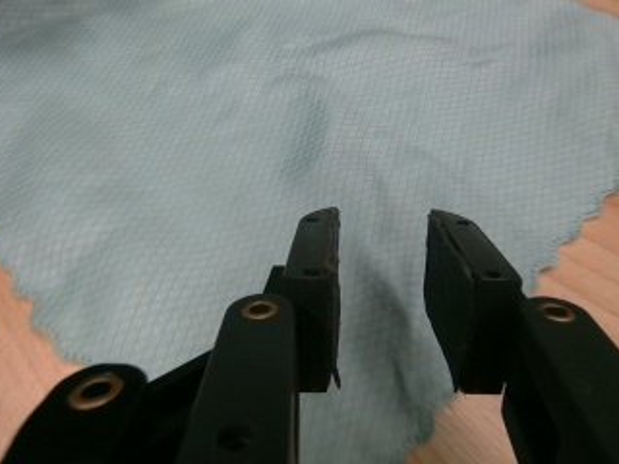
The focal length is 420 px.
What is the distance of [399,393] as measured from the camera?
0.374ft

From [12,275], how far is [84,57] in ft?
0.323

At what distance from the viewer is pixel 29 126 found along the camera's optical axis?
16.8 centimetres

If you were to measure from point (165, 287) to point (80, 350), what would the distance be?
0.029m

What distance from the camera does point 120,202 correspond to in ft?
0.488

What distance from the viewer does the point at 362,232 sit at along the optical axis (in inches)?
5.42

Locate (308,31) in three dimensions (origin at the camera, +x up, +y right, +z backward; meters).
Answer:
(0.088, 0.000, -0.186)

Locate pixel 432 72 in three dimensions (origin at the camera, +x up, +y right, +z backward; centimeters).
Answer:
(6.6, 5.1, -17.0)

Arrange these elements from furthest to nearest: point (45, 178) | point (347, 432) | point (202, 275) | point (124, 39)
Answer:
point (124, 39)
point (45, 178)
point (202, 275)
point (347, 432)

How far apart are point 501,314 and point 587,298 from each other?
7.3 cm

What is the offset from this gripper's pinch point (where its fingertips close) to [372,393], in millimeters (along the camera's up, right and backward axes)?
(-36, -2, -4)

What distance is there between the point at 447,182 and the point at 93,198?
12.2 cm

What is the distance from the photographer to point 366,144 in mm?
155

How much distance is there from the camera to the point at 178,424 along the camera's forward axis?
6.5 centimetres

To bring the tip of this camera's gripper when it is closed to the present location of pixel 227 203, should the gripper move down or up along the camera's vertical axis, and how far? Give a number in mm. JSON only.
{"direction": "up", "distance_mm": 18}

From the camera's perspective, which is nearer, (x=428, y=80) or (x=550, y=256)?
(x=550, y=256)

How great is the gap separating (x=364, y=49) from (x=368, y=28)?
15 millimetres

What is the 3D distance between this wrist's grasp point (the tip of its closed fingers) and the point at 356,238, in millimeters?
27

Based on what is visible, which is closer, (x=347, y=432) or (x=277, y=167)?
(x=347, y=432)

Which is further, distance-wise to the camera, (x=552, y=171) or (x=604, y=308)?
(x=552, y=171)

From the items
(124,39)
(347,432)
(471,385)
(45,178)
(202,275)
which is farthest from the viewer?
(124,39)

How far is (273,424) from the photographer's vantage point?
0.165 feet

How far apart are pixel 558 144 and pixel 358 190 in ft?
0.259

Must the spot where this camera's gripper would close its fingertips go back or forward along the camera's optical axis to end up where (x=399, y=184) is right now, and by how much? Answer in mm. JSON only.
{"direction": "forward", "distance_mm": 35}

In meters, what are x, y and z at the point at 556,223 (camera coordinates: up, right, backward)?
(0.003, 0.084, -0.135)

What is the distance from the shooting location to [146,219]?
0.476 ft

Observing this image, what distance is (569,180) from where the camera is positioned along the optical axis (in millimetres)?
142
